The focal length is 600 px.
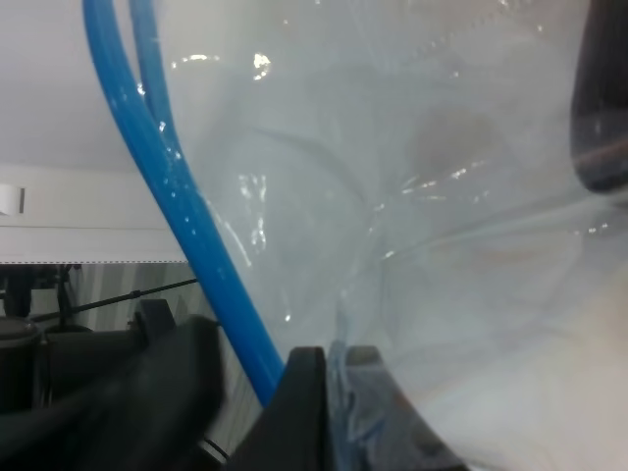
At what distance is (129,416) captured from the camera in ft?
0.332

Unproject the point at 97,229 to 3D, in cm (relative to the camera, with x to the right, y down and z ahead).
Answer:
(-63.8, -2.2, 175.6)

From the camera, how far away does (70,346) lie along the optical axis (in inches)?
22.75

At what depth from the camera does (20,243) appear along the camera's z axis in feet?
5.630

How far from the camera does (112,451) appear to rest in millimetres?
95

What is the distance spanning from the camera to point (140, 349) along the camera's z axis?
60.8 centimetres

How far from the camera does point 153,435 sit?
0.369 feet

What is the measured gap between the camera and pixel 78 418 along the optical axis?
0.096 meters

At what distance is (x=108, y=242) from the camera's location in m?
1.814

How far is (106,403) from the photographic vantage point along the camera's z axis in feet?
0.326

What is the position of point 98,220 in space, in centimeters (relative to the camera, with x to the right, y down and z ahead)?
(-60.6, -4.6, 167.5)
